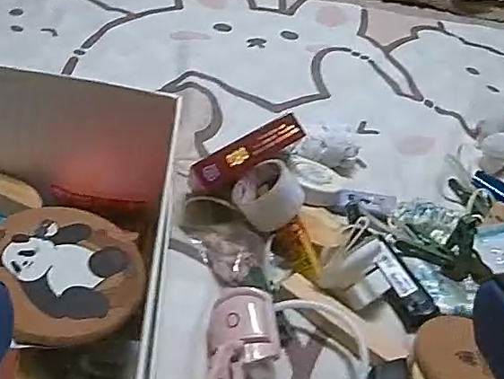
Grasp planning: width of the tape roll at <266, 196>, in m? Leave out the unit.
0.044

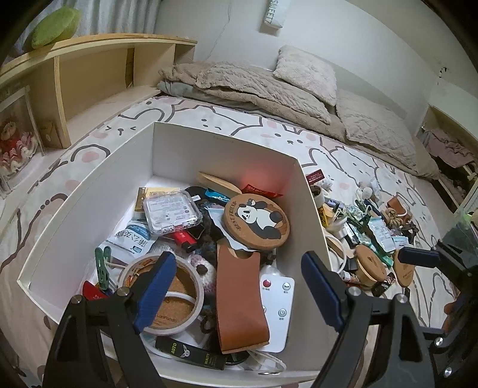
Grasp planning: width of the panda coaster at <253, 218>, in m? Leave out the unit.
0.096

